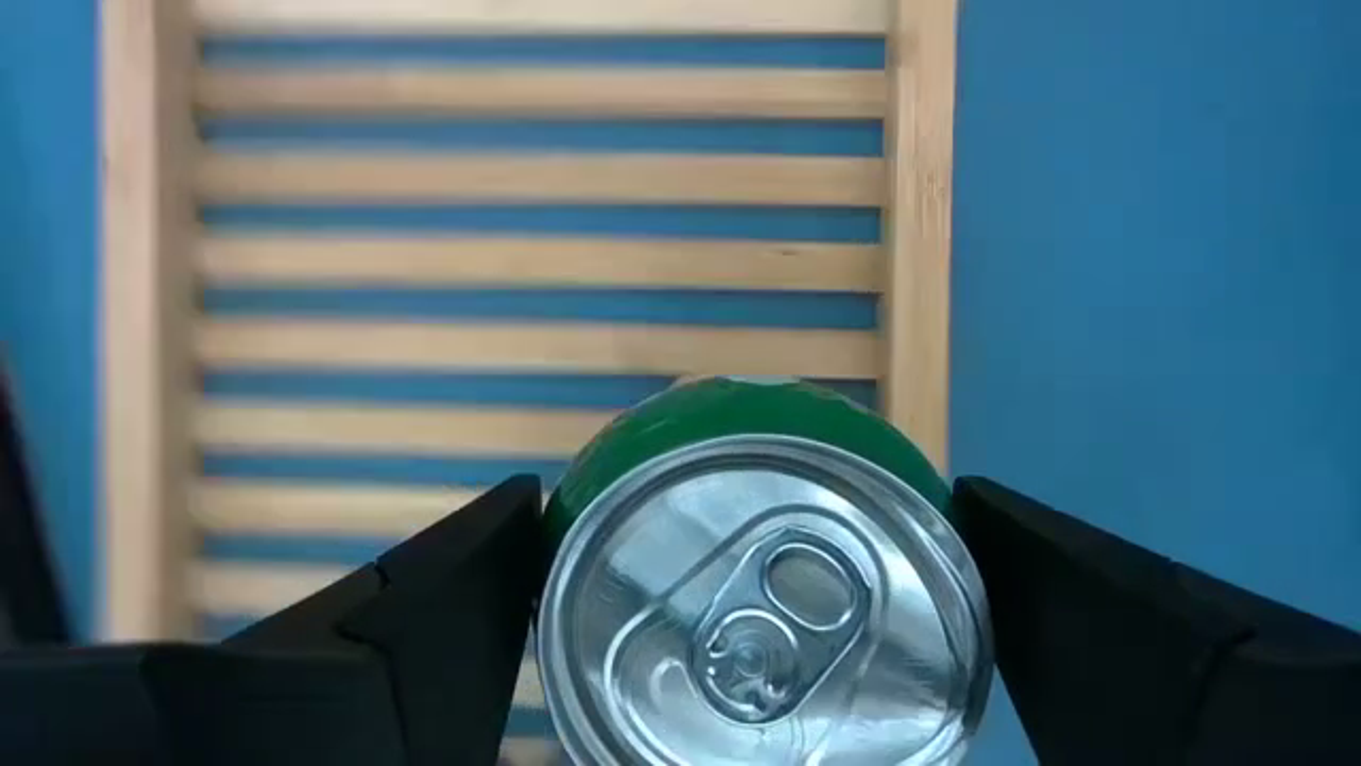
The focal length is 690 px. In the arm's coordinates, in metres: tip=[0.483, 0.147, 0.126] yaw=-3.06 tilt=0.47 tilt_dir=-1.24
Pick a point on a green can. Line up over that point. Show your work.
Green can: pixel (766, 607)
Going straight down, the gripper lands at: (750, 511)
Error right in the picture ≈ 0.002 m
Error up in the picture ≈ -0.011 m
Picture right, in the arm's axes = (cos(yaw), sin(yaw)) = (cos(-3.06), sin(-3.06)) = (-0.997, -0.082)
Picture up, in the arm's axes = (-sin(yaw), cos(yaw)) = (0.082, -0.997)
Move = error right × picture right + error up × picture up = 0.002 × (-0.997, -0.082) + (-0.011) × (0.082, -0.997) = (-0.003, 0.011) m
Target = tip + move = (0.483, 0.147) + (-0.003, 0.011) = (0.480, 0.158) m
Distance to move = √((-0.003)² + 0.011²) = 0.011 m
Lined up before moving (within 0.02 m)? 0.011 < 0.02, so yes
